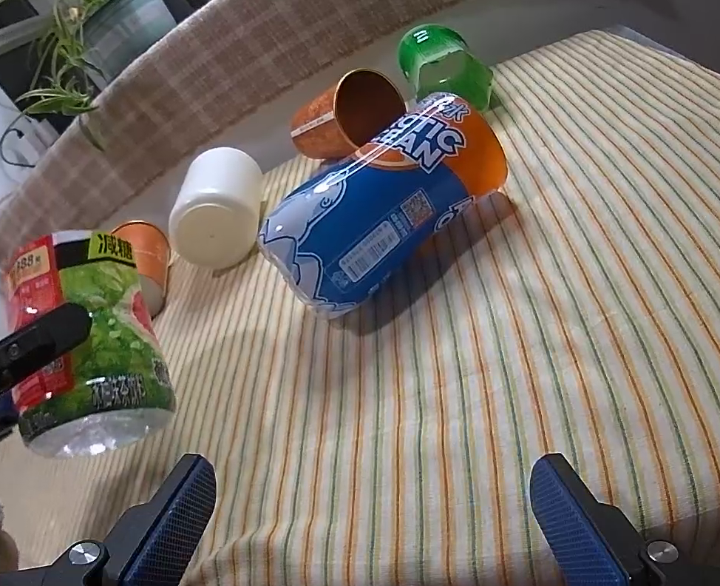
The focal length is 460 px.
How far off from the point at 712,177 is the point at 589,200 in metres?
0.068

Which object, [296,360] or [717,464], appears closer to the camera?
[717,464]

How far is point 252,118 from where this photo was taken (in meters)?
0.465

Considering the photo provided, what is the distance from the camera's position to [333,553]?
146 mm

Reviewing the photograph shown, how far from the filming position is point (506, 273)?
19.7 cm

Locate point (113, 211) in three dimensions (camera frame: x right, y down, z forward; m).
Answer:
(-0.325, -0.113, 0.533)

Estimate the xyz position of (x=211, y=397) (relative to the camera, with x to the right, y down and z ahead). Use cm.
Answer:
(-8.6, 5.9, 24.9)

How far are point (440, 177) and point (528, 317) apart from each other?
78 mm

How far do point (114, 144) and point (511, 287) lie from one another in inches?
19.31

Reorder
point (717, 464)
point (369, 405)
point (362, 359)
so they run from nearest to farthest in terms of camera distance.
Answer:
point (717, 464) → point (369, 405) → point (362, 359)

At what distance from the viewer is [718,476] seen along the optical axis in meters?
0.097

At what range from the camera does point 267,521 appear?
6.72 inches

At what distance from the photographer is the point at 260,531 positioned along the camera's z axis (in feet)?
0.545

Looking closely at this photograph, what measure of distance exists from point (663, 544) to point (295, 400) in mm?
176

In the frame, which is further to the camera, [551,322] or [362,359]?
[362,359]

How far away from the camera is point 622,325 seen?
0.492 ft

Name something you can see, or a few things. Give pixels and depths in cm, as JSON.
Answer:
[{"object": "striped tablecloth", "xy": [603, 323], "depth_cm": 15.5}]

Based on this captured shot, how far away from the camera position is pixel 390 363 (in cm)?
19.9
